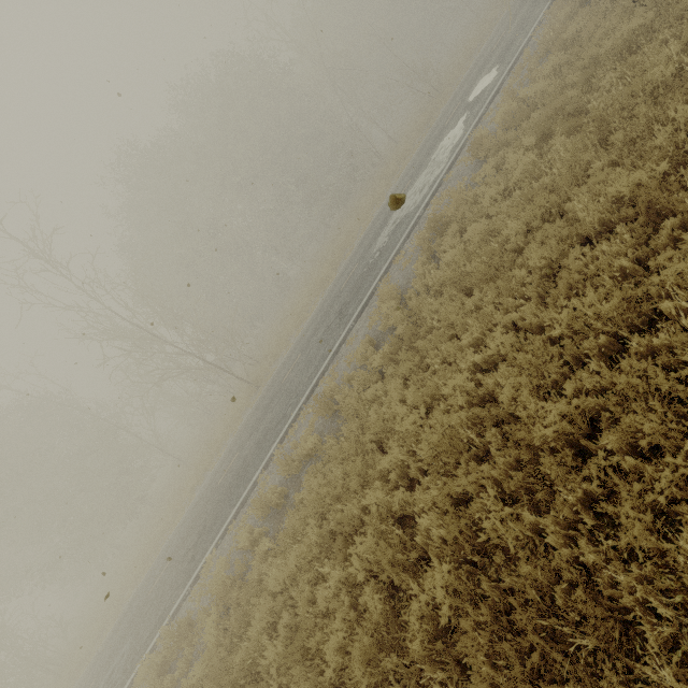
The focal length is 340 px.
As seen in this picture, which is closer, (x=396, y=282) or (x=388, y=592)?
(x=388, y=592)

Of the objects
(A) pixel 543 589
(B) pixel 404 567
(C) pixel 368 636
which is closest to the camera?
(A) pixel 543 589

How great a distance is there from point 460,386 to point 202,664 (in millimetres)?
7265

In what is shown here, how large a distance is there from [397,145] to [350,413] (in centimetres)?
2705

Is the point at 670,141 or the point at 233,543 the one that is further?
the point at 233,543

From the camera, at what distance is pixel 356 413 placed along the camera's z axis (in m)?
7.77

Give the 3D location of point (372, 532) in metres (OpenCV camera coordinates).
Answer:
(0.42, 2.76, 5.04)

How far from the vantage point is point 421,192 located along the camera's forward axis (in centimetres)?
1386

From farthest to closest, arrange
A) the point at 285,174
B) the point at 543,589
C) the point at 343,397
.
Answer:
1. the point at 285,174
2. the point at 343,397
3. the point at 543,589

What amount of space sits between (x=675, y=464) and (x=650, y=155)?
4.07 m

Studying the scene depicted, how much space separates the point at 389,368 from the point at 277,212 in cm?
2982

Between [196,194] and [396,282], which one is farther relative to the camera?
[196,194]

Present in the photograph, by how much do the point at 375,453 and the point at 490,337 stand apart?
10.1 feet

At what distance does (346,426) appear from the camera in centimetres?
828

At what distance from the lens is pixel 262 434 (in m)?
13.2

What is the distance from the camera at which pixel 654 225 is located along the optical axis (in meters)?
4.24

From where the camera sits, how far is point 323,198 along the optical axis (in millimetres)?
30906

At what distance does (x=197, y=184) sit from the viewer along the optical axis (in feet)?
95.6

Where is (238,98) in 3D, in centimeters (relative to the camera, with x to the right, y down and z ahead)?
(-850, -1973, 2762)

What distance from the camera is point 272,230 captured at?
106ft

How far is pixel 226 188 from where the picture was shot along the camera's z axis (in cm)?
2861

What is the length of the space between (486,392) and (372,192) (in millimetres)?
22456
